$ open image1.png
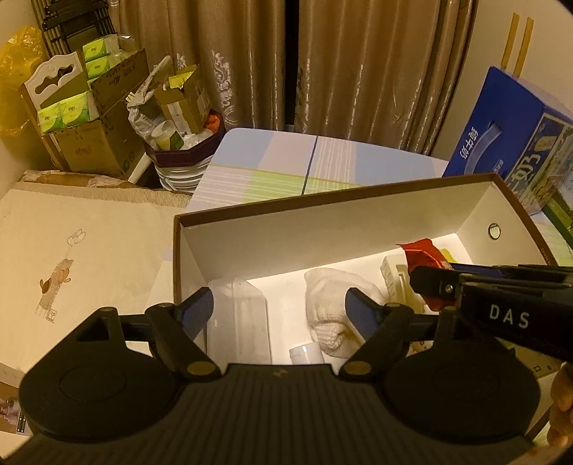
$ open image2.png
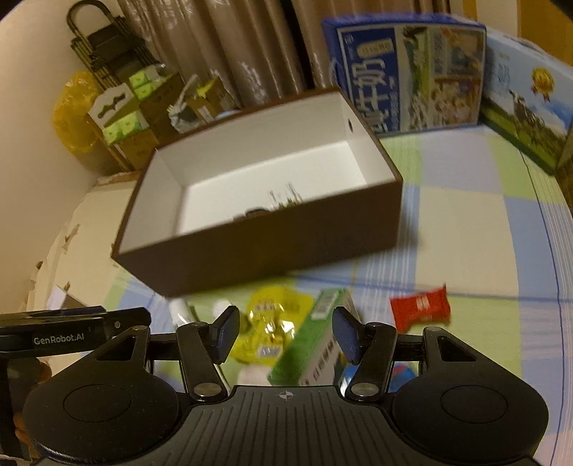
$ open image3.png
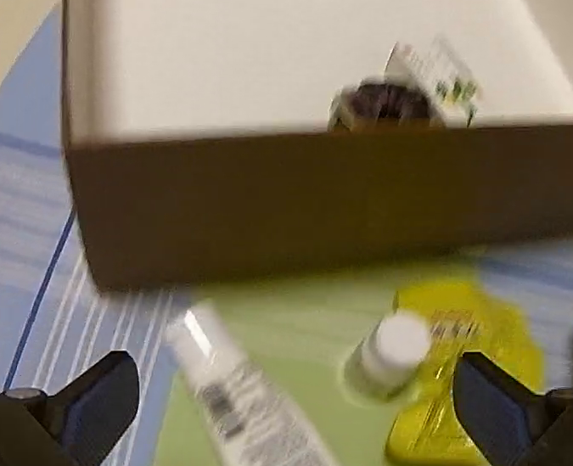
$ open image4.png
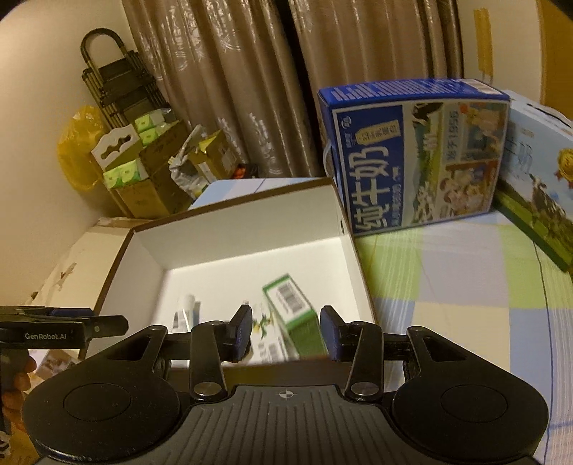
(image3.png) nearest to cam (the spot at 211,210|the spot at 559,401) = spot at 559,401
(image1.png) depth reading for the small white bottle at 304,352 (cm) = 21.2
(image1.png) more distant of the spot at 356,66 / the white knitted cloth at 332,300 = spot at 356,66
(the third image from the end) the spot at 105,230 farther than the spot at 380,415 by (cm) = 99.2
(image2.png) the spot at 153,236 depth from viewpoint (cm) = 38.1
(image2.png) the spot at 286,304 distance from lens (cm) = 30.9
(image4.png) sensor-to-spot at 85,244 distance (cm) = 127.9
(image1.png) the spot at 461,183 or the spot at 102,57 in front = spot at 461,183
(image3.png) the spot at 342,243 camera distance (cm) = 29.6
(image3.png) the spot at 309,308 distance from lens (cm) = 31.1
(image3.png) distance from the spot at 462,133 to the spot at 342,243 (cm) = 9.0
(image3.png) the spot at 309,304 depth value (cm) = 31.2
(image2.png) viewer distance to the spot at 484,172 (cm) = 34.6
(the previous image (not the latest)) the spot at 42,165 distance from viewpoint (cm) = 32.1
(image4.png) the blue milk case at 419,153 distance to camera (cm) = 31.6
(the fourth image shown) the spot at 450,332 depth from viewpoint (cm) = 27.9
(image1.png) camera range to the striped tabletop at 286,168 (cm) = 39.6
